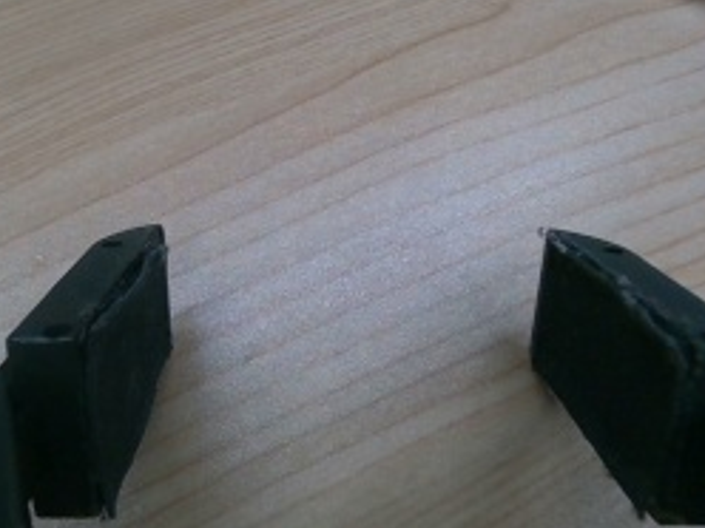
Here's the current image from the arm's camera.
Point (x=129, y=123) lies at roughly 0.126 meters from the camera.
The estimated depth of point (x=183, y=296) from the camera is 0.110 meters.
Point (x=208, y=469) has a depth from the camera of 0.097 meters.
